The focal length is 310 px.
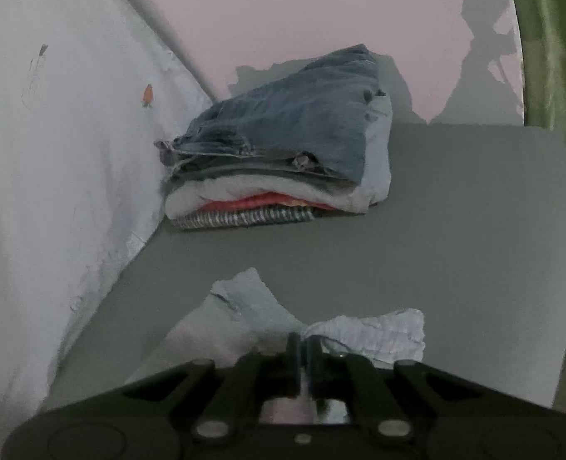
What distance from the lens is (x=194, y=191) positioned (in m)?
0.41

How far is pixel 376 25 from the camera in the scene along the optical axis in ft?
1.14

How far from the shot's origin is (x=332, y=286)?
295 mm

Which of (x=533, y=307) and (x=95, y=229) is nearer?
(x=533, y=307)

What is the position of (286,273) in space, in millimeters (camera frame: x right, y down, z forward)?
(4, 48, 338)

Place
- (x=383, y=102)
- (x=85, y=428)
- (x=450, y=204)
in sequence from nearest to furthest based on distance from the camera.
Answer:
(x=85, y=428), (x=450, y=204), (x=383, y=102)

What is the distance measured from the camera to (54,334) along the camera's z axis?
434 mm

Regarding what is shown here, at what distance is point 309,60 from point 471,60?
24.5 cm

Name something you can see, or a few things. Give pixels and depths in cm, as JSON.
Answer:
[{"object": "white sheet", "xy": [50, 183], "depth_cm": 41.6}]

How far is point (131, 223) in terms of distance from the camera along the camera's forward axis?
1.743ft

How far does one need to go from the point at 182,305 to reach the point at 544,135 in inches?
21.28

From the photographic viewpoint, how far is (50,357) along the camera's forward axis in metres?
0.43

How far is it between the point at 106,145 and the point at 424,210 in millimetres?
518

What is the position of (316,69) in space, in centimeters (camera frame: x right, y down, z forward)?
(3.9, -20.8, 35.8)

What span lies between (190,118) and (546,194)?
60.6cm

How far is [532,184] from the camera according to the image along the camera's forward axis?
0.25 metres

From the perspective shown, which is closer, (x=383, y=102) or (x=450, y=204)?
(x=450, y=204)

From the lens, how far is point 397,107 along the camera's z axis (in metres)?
0.43
